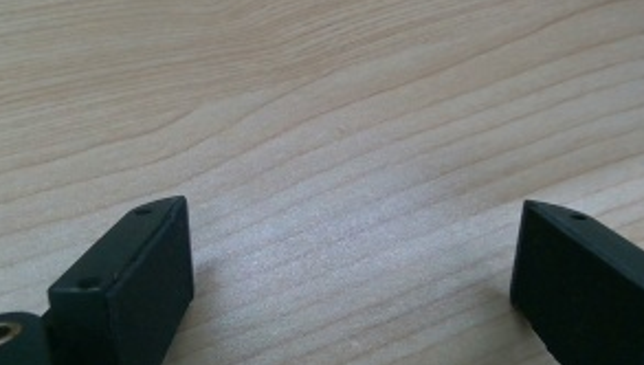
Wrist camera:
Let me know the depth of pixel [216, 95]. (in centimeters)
Relative to the camera, pixel [216, 95] sits at a depth of 13.5 cm.
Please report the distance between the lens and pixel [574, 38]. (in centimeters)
In this image, the depth of pixel [574, 38] is roughly 15.3 cm.
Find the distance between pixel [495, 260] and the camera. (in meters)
Pixel [495, 260] is at a depth of 0.112 m.
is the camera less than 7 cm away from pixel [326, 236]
No.
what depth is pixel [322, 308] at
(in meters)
Measured from the camera, pixel [322, 308] is 0.105 m away.
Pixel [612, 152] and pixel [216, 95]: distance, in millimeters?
distance from pixel [612, 152] to pixel [216, 95] is roughly 109 mm
